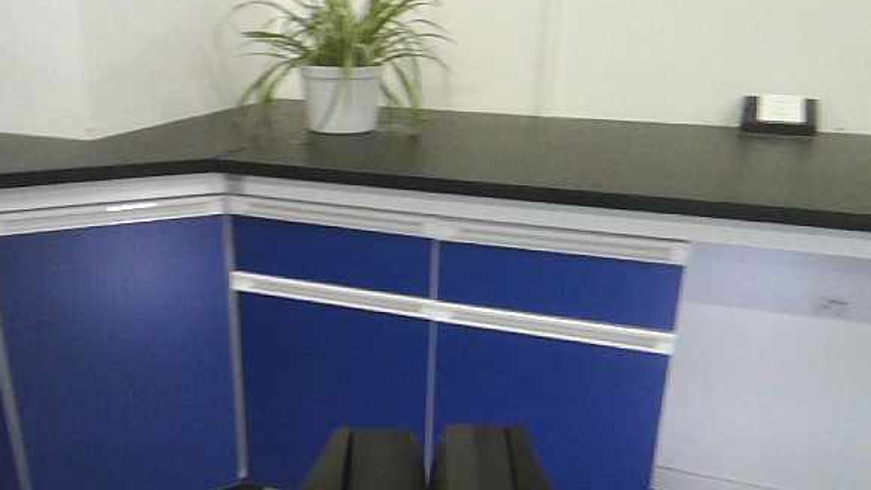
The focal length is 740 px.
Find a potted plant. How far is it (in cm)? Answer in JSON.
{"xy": [357, 58], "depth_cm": 145.9}
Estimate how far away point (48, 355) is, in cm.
129.3
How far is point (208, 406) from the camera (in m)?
1.46
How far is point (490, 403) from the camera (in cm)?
130.4
